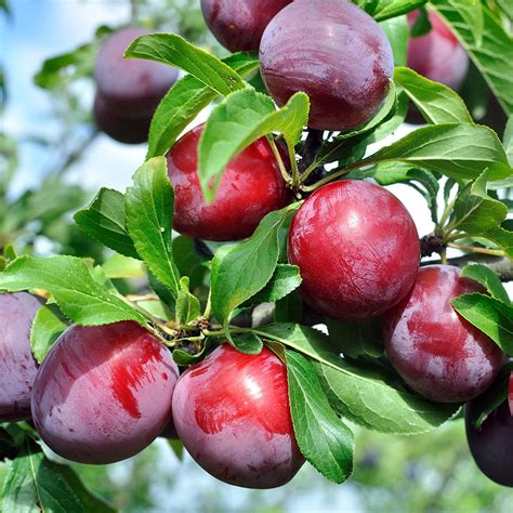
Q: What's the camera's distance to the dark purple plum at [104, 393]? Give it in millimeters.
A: Roughly 370 mm.
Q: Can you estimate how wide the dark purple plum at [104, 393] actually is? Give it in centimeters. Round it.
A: Roughly 5 cm.
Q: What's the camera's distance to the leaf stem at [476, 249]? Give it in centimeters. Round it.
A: Roughly 44 cm.
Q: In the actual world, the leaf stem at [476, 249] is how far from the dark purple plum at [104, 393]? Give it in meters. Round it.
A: Roughly 0.15 m.
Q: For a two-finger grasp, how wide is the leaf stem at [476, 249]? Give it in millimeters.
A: Roughly 2 mm.
